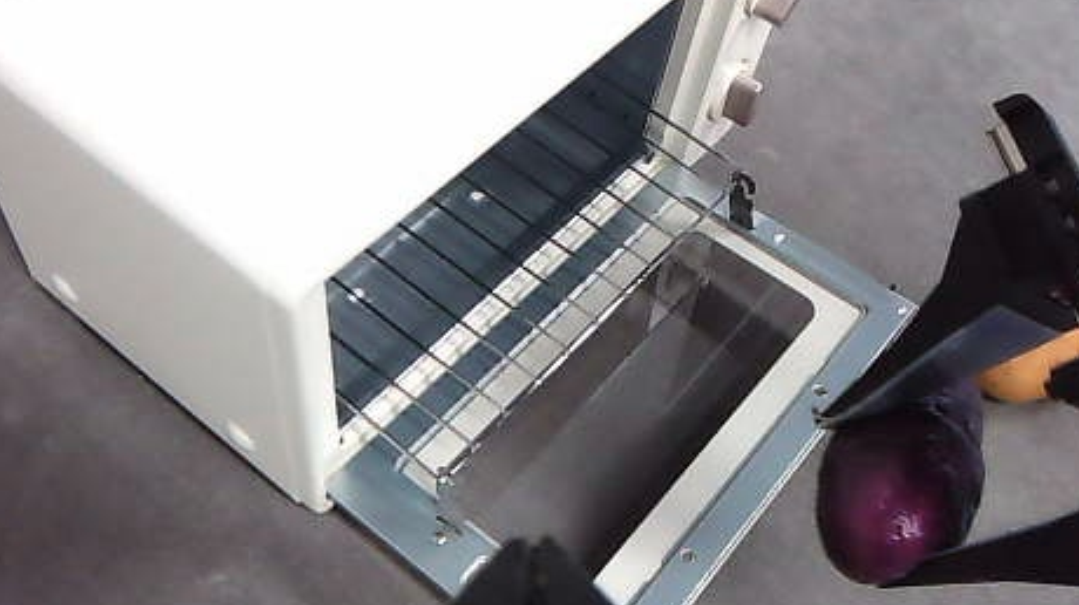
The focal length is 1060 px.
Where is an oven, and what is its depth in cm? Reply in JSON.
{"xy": [280, 8], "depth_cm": 41.6}
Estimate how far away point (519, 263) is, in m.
0.561
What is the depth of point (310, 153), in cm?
37.8
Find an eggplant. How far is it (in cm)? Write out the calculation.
Location: (904, 486)
Opposite edges: (818, 522), (981, 461)
Size in pixels = sqrt((981 - 818)^2 + (522 - 461)^2) = 174 px
Actual size: about 5.1 cm
Distance = focal length * actual size / size in pixels = 1060 * 5.1 / 174 = 31.1 cm
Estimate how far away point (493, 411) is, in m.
0.516
